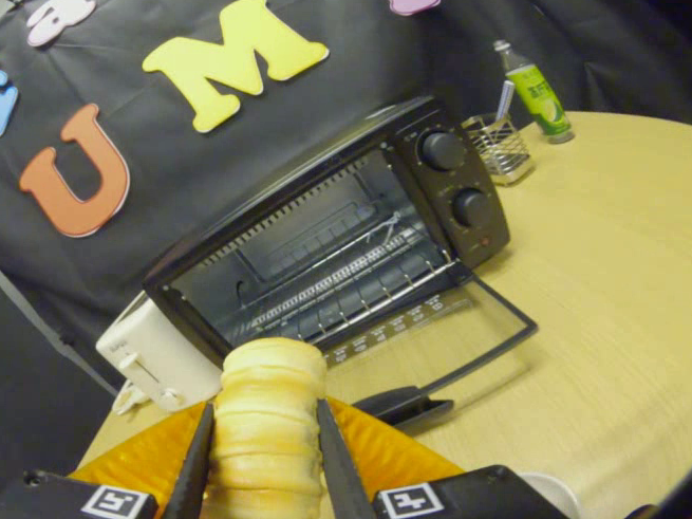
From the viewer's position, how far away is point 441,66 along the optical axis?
25.33 inches

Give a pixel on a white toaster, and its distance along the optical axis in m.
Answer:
[153,355], 0.342 m

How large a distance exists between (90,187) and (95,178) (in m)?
0.030

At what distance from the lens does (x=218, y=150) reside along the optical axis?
64.7 cm

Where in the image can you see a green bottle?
(535, 94)

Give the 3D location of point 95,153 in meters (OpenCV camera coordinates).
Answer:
(-0.558, -0.300, 0.614)

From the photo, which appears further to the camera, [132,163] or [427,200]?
[132,163]

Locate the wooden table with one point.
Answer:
[640,308]

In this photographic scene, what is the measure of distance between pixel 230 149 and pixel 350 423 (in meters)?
0.667

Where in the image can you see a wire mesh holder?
(499, 148)

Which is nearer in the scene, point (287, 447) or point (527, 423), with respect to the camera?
point (287, 447)

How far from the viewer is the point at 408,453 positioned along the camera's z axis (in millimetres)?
93

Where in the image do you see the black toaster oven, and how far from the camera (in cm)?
[323,244], 51.2 cm

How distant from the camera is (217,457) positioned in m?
0.095

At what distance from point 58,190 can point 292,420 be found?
34.62 inches

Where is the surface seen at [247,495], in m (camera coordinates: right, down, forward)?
(-0.027, 0.087, 0.084)

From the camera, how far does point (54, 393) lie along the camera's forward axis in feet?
1.869

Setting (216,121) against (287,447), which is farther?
(216,121)

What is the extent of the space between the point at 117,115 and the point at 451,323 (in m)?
0.812

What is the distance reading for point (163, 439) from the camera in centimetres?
9.2

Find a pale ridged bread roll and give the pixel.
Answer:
(265, 434)

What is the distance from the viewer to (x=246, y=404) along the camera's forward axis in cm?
11.6

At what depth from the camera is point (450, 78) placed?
0.654 meters
